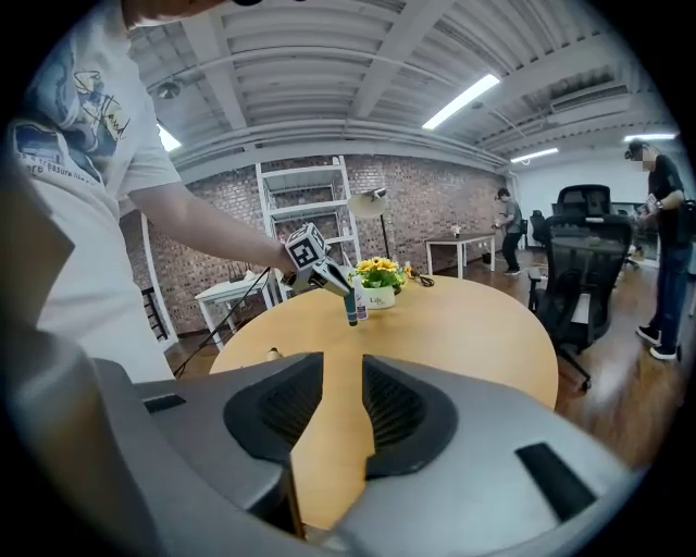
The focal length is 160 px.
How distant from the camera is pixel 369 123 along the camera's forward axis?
182.4 centimetres

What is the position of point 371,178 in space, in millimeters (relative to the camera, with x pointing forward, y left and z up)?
(2511, -437, 1562)

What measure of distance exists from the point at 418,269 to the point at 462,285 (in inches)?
99.46

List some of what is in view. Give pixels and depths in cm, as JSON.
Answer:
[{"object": "dark teal tube", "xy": [351, 305], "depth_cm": 45.2}]

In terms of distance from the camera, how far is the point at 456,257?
3.189 meters

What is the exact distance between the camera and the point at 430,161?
2.743 meters

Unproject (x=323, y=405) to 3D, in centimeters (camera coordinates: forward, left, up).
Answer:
(23.6, 3.8, -23.0)

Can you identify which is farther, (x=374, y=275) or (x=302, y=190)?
(x=302, y=190)

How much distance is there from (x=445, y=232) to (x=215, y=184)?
4.205 metres

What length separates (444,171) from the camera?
285.5 centimetres

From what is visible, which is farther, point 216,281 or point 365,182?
point 365,182

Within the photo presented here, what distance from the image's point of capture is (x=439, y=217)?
116.32 inches

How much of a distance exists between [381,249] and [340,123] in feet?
6.557

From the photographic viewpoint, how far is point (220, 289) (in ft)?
5.176

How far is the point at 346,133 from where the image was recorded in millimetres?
2002

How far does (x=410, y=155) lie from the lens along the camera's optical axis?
8.450 ft

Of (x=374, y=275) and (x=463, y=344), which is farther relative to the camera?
(x=374, y=275)

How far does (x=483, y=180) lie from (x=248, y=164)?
528.1cm
